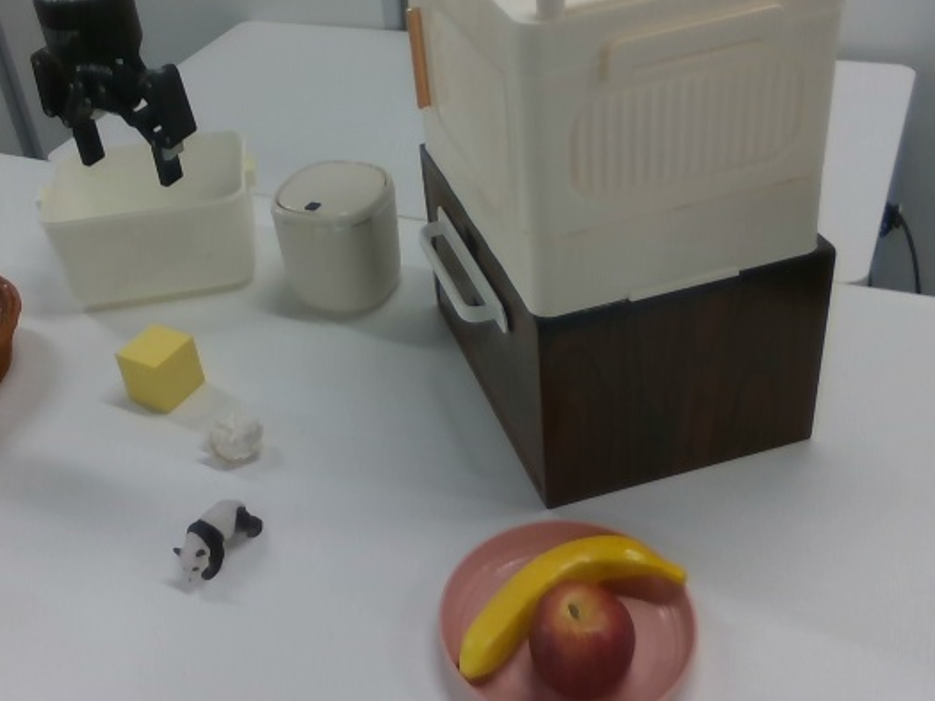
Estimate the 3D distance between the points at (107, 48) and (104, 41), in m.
0.006
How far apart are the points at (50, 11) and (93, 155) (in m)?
0.161
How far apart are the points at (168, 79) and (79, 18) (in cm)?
7.9
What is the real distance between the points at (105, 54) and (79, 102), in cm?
7.3
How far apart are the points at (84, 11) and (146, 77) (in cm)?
6.6
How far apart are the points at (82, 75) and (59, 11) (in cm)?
7.3
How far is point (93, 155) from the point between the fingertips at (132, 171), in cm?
4.4
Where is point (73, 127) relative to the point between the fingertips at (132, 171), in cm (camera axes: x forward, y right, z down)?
-0.6, -4.9, -3.7
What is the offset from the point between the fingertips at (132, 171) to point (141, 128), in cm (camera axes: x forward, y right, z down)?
-5.8, 2.0, -2.9
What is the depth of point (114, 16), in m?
0.821
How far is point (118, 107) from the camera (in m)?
0.860
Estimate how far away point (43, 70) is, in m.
0.896
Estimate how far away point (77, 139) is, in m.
0.926
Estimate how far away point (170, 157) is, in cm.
87.8
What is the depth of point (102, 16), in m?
0.814
